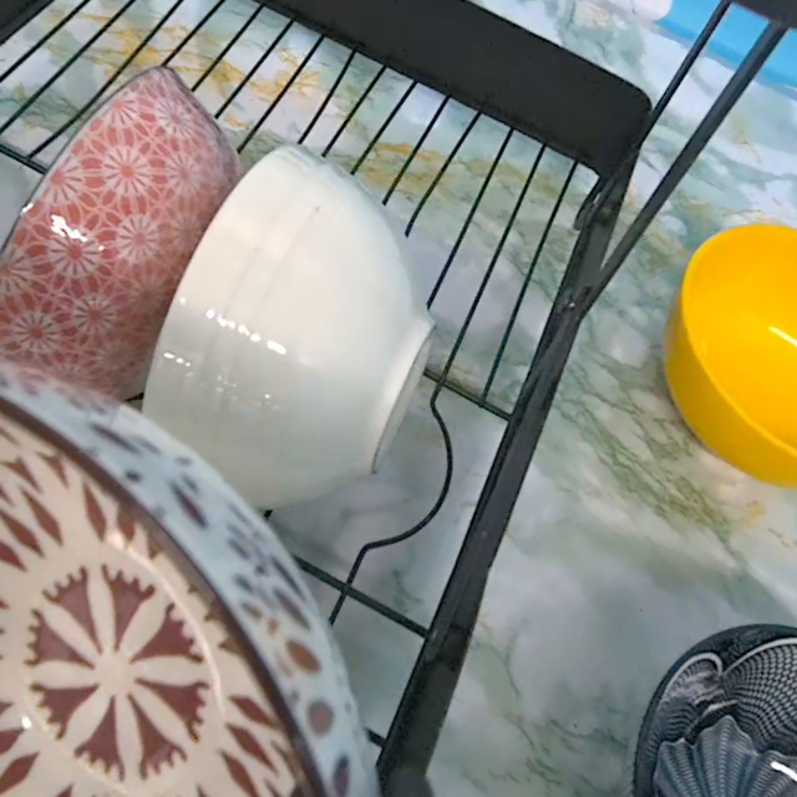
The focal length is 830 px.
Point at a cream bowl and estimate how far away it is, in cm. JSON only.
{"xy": [293, 344], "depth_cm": 23.6}
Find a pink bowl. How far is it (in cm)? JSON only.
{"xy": [94, 260], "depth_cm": 24.1}
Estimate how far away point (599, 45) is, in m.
0.527
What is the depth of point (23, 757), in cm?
13.7
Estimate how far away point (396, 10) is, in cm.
40.5
